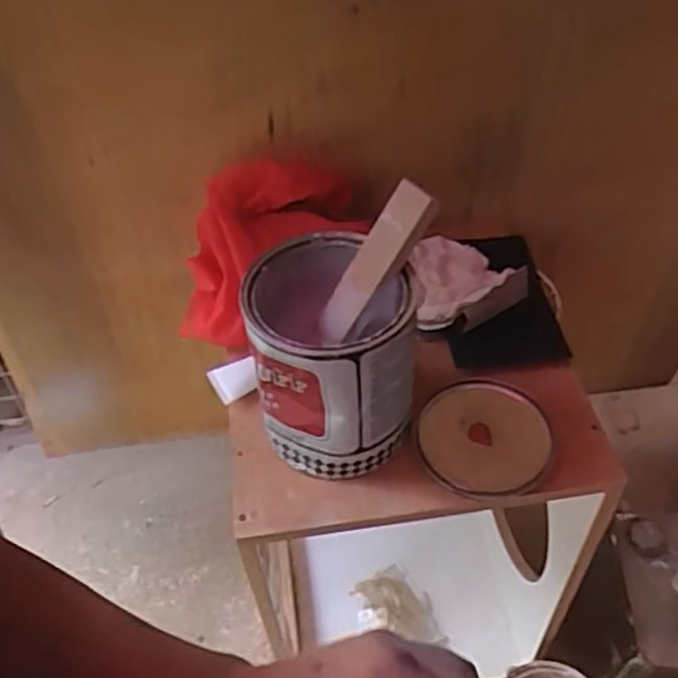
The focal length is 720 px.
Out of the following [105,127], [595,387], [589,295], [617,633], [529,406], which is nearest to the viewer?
[529,406]

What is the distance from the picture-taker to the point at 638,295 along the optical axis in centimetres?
123.5

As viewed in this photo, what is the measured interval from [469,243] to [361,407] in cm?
40.5

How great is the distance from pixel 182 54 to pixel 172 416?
1.893 ft

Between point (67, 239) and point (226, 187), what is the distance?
240 mm

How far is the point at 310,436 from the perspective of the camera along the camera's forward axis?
734mm

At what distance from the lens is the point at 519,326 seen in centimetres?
100.9

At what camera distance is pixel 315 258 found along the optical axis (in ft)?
2.461

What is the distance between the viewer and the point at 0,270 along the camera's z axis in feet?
3.379

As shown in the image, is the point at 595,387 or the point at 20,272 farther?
the point at 595,387

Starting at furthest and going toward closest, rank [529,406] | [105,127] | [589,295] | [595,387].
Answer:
[595,387], [589,295], [105,127], [529,406]

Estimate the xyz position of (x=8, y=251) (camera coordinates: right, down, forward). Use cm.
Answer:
(-47.2, -12.5, 101.8)

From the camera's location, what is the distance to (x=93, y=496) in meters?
1.577

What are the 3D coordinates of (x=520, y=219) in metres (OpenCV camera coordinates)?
(0.270, -0.177, 1.066)

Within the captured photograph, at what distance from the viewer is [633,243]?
1.151 meters

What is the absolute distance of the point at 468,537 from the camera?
47.54 inches

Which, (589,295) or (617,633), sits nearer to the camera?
(617,633)

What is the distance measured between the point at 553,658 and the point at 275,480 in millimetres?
560

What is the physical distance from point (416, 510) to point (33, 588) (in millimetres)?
443

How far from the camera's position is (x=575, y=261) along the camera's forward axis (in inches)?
45.89

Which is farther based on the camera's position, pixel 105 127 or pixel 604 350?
pixel 604 350

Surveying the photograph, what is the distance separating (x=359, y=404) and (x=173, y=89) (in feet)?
1.463

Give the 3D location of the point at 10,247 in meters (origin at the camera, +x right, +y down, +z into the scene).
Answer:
(-0.466, -0.130, 1.015)
